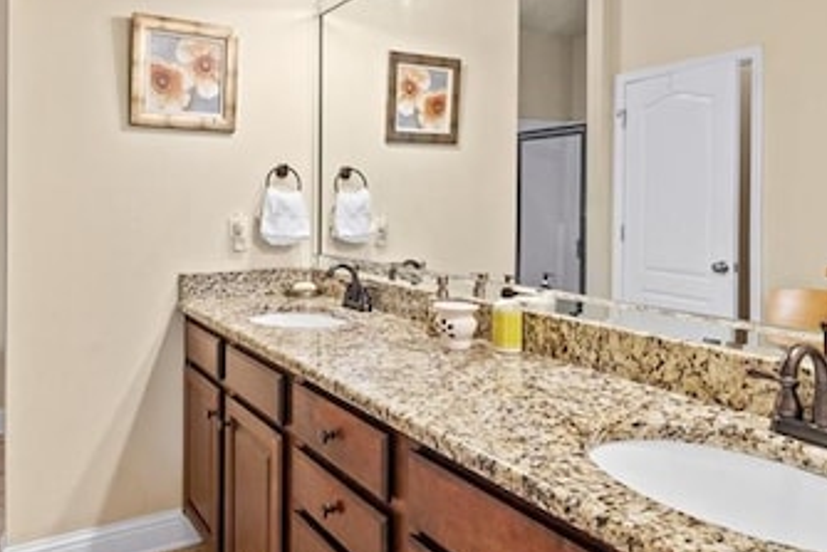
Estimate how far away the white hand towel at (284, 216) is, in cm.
258.0
